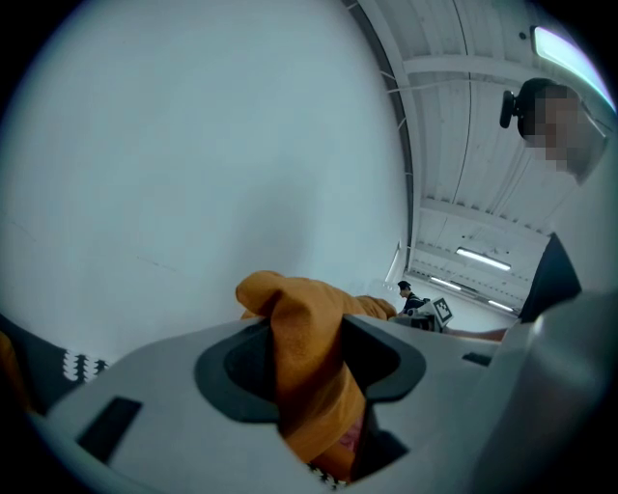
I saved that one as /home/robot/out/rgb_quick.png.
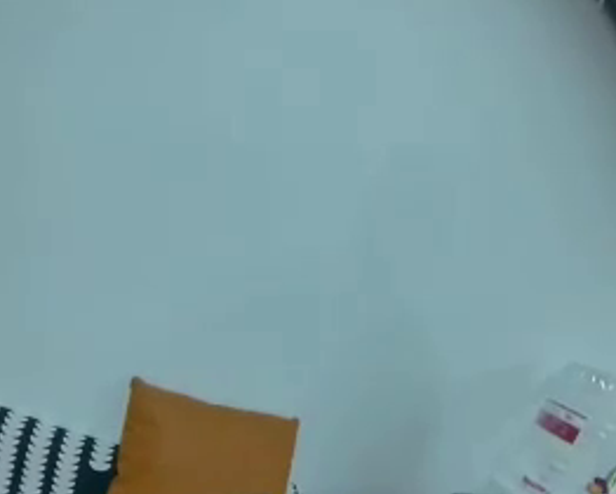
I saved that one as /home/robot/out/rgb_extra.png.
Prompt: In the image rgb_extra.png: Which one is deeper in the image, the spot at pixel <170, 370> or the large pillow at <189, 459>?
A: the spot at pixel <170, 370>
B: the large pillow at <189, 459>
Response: A

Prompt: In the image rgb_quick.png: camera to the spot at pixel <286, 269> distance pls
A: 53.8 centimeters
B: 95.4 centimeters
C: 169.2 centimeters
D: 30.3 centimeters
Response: A

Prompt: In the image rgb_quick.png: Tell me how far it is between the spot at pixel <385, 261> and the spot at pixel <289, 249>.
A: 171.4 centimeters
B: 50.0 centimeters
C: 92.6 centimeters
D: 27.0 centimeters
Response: A

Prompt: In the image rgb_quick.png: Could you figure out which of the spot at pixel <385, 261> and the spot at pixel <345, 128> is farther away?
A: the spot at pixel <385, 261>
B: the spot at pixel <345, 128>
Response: A

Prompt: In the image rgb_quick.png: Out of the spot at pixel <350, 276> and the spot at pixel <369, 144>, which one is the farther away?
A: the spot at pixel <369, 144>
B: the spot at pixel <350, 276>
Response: B

